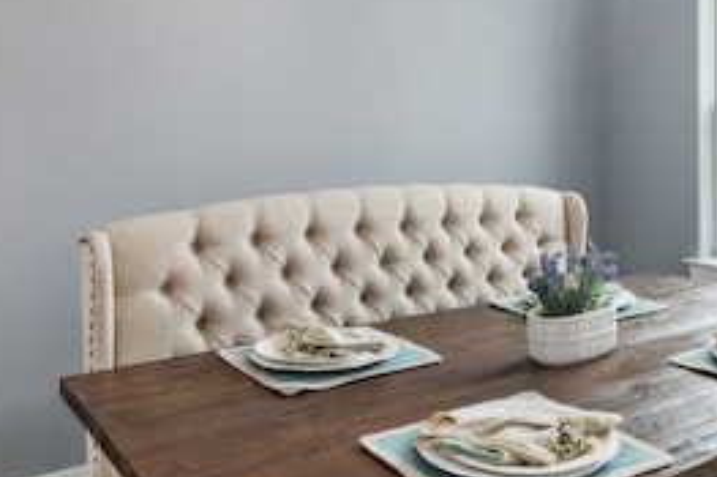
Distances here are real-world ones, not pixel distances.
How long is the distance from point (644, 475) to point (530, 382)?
42 cm

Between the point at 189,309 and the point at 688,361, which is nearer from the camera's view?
the point at 688,361

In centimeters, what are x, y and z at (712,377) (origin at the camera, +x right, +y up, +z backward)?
(68, -27, -148)

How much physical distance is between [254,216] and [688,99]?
201cm

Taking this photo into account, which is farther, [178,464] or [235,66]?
[235,66]

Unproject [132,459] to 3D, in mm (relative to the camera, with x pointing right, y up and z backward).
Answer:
(-315, -312, -1313)

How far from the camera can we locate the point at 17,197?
8.45ft

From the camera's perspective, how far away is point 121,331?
1959mm

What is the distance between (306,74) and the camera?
9.60ft

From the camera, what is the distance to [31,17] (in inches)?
99.0

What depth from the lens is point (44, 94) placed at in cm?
256

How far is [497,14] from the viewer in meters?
3.29

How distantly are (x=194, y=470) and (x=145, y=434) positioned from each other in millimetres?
180

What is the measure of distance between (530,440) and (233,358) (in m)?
0.77

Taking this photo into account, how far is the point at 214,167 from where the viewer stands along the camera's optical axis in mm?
2812

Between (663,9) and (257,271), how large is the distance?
2.20m

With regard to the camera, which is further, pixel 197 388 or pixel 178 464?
pixel 197 388

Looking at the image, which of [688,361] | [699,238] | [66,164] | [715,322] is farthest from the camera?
[699,238]

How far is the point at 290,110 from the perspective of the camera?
115 inches

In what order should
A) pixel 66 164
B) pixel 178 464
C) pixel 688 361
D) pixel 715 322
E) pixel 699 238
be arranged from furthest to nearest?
pixel 699 238, pixel 66 164, pixel 715 322, pixel 688 361, pixel 178 464

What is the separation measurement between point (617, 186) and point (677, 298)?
165 cm

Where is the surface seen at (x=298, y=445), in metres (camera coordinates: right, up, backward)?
(-0.08, -0.31, -1.32)

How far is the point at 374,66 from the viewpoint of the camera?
3.05m
